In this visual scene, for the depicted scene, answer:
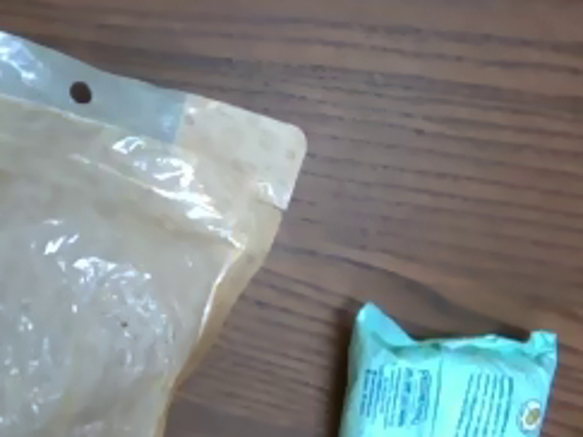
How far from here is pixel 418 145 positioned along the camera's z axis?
12.15 inches

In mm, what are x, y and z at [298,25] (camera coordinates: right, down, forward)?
(1, -70, 298)

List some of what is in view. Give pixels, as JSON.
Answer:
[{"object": "clear pouch", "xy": [29, 351]}]

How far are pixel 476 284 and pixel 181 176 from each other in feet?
0.414

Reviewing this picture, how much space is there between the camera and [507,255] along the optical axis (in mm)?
317

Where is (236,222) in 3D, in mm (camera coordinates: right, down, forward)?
(-19, 1, 267)

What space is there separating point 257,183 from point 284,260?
3.9cm

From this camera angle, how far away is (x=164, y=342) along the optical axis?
0.251 metres

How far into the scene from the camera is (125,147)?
25.6cm

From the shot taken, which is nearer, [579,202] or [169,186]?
[169,186]

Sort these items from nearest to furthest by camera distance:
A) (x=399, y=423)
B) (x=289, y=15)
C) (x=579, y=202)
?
(x=399, y=423)
(x=289, y=15)
(x=579, y=202)

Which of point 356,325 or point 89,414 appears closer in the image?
point 89,414

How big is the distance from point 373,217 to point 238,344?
7.0 cm

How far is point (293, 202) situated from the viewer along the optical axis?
0.971ft

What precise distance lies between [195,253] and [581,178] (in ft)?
0.529

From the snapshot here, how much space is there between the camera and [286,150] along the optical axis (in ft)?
0.875

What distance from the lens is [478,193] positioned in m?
0.314

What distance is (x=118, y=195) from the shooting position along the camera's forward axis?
0.254 meters
